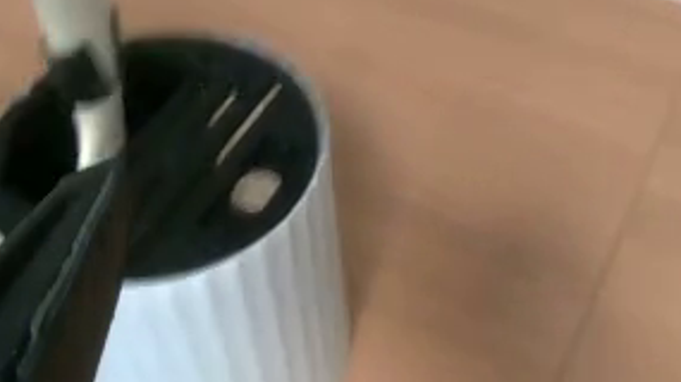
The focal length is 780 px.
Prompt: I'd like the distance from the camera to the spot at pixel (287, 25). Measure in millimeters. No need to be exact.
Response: about 713 mm

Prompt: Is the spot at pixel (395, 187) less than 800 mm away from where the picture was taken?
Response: yes

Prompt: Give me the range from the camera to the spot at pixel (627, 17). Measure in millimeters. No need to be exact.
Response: about 703 mm

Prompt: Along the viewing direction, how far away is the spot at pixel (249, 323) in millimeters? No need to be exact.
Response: about 326 mm

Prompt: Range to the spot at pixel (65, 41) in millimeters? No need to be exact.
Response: about 270 mm

